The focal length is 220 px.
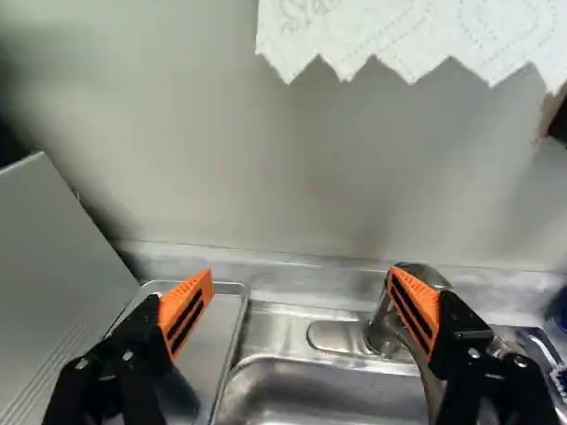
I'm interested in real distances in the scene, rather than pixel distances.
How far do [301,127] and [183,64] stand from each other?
157 millimetres

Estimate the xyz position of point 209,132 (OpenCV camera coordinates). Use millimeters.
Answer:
(-102, -112, 324)

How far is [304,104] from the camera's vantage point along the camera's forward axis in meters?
0.281

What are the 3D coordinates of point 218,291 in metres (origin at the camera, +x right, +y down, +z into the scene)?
(-0.139, 0.170, 0.480)

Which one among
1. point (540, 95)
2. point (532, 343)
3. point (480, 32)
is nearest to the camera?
point (480, 32)

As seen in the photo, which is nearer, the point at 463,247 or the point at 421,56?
the point at 421,56

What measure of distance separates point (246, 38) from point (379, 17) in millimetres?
231

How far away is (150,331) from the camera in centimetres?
11.2

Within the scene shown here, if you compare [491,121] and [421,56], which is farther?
[491,121]

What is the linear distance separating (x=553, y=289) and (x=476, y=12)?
1.778 feet

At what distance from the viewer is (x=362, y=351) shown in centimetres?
36.2

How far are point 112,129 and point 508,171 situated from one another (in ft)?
1.851

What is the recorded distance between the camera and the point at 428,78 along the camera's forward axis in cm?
24.2

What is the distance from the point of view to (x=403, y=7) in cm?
7.0

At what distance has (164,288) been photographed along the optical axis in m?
0.488

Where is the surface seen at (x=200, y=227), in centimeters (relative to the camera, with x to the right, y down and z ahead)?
(-16.0, 3.0, 44.2)

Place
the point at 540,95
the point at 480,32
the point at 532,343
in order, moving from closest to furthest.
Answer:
the point at 480,32 < the point at 540,95 < the point at 532,343

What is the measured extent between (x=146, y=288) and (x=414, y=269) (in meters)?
0.505

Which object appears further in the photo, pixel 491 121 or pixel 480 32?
pixel 491 121

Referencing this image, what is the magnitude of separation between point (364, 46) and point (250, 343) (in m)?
0.446

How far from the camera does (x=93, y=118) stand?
343mm

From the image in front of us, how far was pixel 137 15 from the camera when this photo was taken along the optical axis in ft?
0.846

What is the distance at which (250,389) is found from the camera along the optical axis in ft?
1.308
